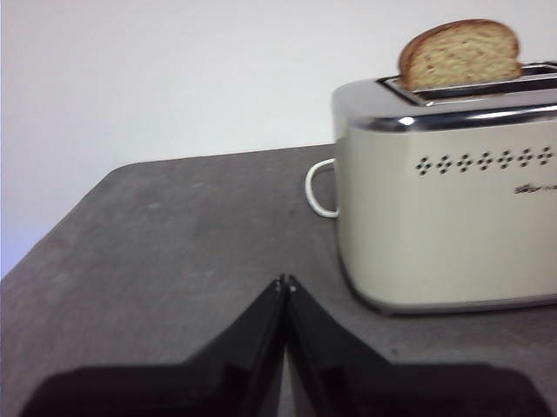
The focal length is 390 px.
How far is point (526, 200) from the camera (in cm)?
27.9
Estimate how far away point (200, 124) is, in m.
0.759
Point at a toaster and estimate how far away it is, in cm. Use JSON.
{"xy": [452, 226], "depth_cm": 28.9}
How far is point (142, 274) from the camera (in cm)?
44.5
